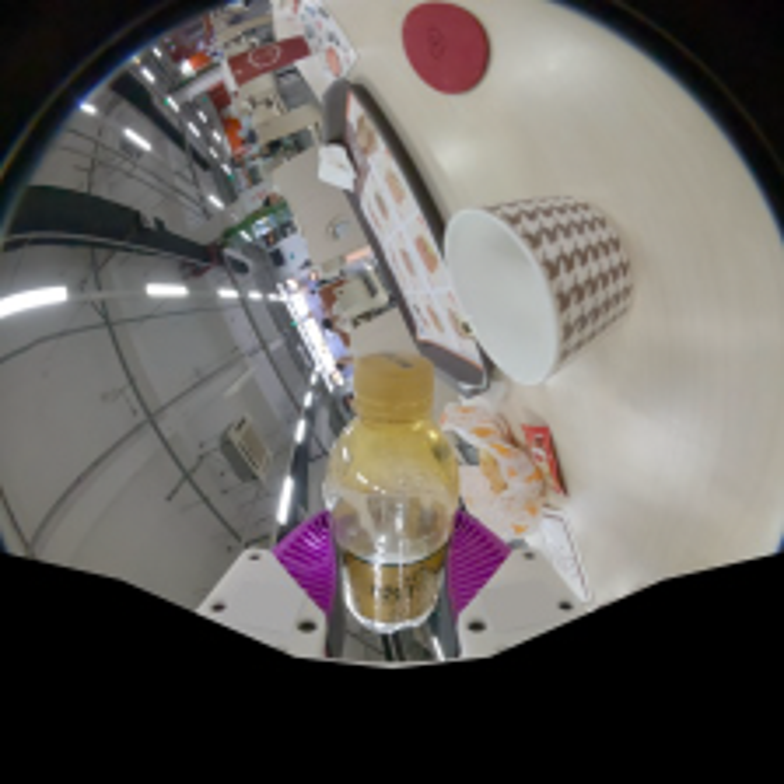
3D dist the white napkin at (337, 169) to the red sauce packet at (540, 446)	48 cm
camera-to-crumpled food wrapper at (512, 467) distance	29 cm
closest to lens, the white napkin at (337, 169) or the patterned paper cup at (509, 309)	the patterned paper cup
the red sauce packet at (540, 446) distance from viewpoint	26 cm
